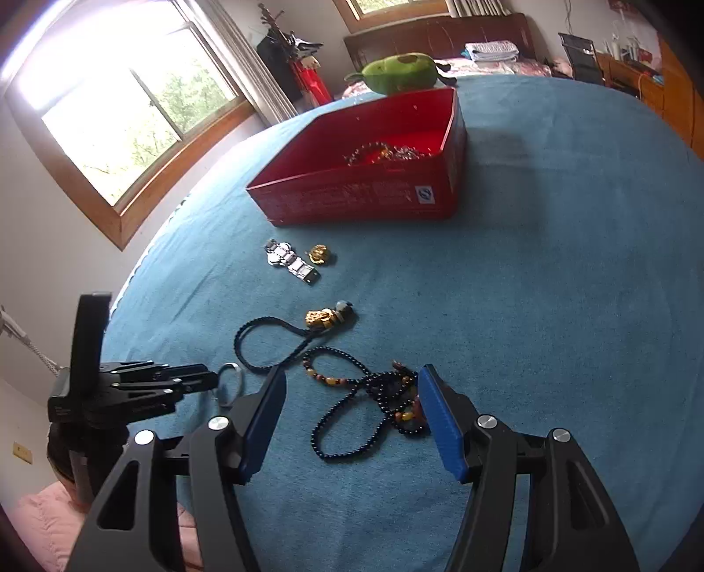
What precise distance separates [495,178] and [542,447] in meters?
0.271

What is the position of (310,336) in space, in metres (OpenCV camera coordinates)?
(-0.034, 0.031, 0.224)

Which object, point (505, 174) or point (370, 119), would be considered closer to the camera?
point (505, 174)

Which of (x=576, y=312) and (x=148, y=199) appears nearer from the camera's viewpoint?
(x=576, y=312)

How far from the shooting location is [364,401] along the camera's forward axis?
18.1 centimetres

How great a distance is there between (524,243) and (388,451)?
0.194 m

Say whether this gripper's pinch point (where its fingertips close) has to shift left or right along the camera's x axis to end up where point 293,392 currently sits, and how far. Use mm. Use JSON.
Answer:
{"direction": "left", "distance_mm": 48}

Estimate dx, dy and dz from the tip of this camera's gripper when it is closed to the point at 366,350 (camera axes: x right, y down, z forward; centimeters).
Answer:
(1.0, 0.2, 7.2)

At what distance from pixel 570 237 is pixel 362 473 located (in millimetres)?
251

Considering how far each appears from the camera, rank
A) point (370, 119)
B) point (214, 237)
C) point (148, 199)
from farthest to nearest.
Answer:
point (148, 199) > point (214, 237) > point (370, 119)

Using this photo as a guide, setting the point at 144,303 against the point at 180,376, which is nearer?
the point at 180,376

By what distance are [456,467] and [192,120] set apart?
84.71 inches

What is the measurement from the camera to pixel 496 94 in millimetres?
360

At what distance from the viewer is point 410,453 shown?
150mm

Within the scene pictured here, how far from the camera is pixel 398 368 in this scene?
0.583ft

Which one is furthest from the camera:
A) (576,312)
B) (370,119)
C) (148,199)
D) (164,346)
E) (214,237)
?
(148,199)

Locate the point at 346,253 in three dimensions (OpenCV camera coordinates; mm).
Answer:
(-5, -46, 266)

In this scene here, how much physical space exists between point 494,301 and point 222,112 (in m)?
2.211

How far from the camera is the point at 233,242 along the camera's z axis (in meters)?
0.379

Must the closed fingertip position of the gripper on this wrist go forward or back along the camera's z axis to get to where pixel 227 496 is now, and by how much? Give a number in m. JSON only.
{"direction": "back", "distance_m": 0.083}

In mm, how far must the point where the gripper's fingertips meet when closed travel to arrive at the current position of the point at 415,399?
60

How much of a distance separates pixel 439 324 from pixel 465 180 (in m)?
0.176

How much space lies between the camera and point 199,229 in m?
0.492

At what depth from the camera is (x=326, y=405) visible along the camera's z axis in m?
0.190

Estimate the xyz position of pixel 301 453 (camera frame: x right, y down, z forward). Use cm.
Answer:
(-3.8, 11.5, 17.6)

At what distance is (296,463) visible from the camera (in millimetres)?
172

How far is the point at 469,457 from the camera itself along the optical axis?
0.218 ft
